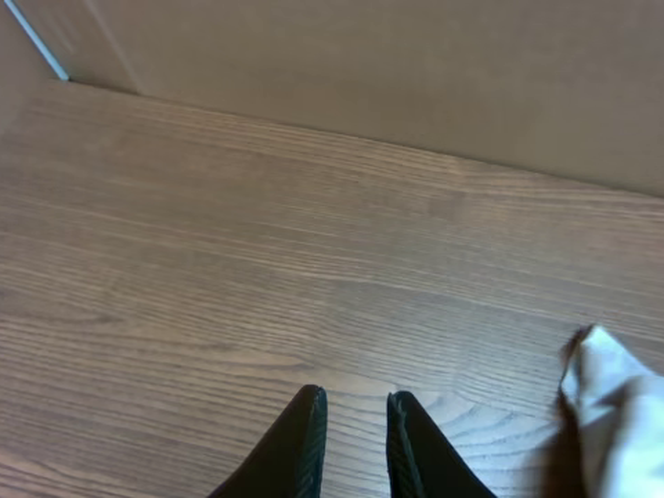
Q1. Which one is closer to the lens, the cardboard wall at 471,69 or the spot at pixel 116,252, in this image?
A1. cardboard wall at 471,69

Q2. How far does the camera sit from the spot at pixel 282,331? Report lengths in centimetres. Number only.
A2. 40.2

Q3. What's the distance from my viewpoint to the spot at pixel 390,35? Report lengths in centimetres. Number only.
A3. 37.4

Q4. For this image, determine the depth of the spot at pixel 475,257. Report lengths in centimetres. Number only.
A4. 42.9

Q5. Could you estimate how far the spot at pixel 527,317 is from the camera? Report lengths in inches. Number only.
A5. 15.8

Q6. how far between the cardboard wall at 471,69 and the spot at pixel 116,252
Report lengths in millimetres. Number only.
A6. 368

